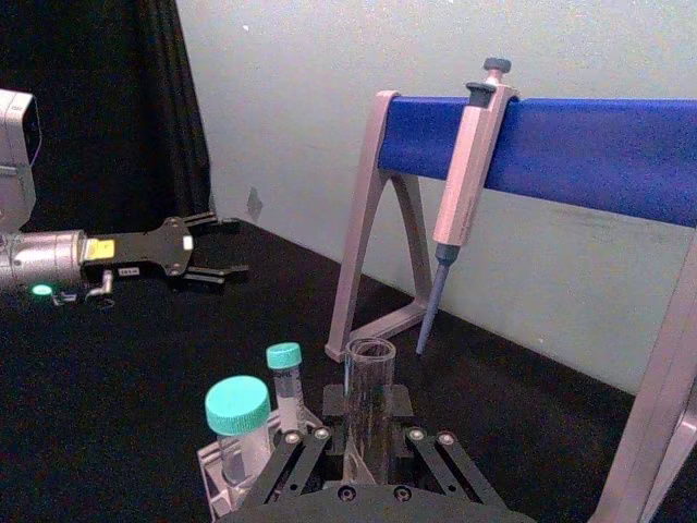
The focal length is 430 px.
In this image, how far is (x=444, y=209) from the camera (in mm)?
323

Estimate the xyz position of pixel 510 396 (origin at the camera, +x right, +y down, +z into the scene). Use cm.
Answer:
(15.8, 13.0, 41.1)

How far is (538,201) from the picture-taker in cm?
43.1

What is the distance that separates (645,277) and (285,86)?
574mm

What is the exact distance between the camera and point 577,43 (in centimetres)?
36.4

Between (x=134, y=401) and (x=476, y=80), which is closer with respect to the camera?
(x=134, y=401)

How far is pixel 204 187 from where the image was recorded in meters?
1.035

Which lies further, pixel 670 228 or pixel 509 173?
pixel 670 228

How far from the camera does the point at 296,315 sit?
0.566 m

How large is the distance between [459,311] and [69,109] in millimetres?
866

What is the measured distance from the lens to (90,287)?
1.333 feet

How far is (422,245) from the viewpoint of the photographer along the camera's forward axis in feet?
1.664

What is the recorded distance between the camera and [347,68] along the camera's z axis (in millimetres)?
584

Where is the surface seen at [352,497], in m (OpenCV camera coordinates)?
(0.002, 0.056, 0.102)

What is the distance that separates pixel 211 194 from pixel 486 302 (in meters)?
0.766

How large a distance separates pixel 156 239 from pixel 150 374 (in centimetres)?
14.8

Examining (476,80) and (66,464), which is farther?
(476,80)

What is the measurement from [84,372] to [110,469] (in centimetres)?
16.0

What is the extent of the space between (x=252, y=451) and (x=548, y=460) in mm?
245

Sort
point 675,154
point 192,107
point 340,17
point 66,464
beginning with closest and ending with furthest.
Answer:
point 675,154, point 66,464, point 340,17, point 192,107

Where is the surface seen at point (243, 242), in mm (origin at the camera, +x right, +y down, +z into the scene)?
(-198, -37, 830)

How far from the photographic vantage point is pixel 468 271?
1.712 ft

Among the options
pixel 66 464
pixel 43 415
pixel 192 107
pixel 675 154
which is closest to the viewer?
pixel 675 154
